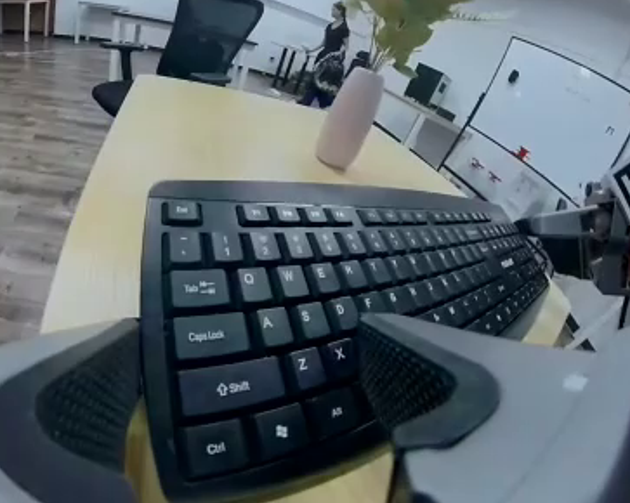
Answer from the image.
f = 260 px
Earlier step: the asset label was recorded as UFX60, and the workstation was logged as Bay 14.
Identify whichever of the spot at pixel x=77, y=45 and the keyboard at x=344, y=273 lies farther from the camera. When the spot at pixel x=77, y=45 and the keyboard at x=344, y=273 are compared by camera distance, the farther is the spot at pixel x=77, y=45.
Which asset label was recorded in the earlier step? The recorded asset label was UFX60.
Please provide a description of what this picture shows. A two-fingered gripper is positioned at a black keyboard on a light wooden table, with a pale pink vase of foliage behind it and an office chair, a person and a whiteboard in the background.
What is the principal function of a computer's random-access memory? It temporarily holds the data and instructions that the processor is actively using.
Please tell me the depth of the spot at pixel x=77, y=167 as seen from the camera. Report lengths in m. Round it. The depth of the spot at pixel x=77, y=167 is 1.0 meters.
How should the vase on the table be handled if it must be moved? It should be gripped gently but securely around its body and kept upright so that it does not tip over.
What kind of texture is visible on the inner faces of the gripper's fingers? The inner faces have a dark, grid-like texture of small raised bumps.
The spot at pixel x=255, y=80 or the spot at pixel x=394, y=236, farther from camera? Ranking the spot at pixel x=255, y=80 and the spot at pixel x=394, y=236 by depth, the farther comes out as the spot at pixel x=255, y=80.
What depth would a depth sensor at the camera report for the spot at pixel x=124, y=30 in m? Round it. The range from the camera to the spot at pixel x=124, y=30 is 2.2 meters.
